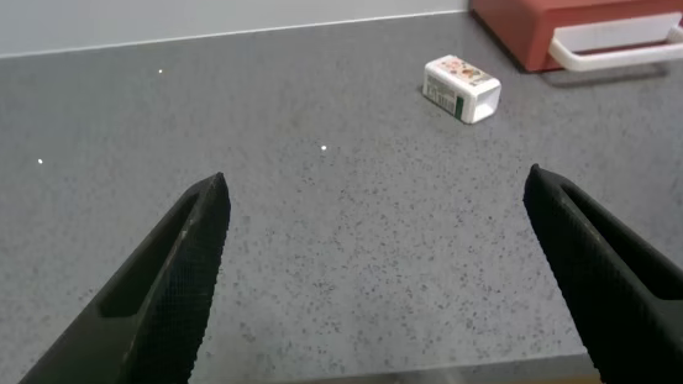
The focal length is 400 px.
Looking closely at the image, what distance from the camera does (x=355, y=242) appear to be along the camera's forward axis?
1.081ft

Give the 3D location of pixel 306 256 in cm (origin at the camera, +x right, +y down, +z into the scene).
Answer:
(-2.8, 5.2, 32.4)

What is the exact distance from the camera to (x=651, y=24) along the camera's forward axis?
0.457m

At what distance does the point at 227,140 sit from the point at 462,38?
0.371 m

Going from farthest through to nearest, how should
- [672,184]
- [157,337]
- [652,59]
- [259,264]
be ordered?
[652,59] > [672,184] > [259,264] > [157,337]

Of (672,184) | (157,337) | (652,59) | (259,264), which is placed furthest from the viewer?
(652,59)

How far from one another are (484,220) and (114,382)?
1.037 feet

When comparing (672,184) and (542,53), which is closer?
(672,184)

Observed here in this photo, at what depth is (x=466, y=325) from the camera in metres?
0.271

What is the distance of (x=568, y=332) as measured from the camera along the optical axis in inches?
10.30

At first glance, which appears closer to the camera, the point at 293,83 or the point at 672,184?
the point at 672,184

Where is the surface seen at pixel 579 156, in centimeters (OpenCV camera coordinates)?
(23.2, -3.5, 38.4)

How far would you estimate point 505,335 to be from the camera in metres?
0.264

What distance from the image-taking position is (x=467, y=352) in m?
0.258

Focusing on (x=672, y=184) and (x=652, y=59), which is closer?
(x=672, y=184)

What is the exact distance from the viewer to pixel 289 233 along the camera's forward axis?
1.121 ft

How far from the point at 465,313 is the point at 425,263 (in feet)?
0.158

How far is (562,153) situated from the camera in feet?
1.270

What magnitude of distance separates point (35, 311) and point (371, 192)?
0.937 ft

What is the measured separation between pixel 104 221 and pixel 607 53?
54.2 centimetres

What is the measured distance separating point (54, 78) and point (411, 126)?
0.536m

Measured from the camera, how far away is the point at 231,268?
0.320 metres

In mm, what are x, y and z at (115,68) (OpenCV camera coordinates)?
(-340, -186, 605)
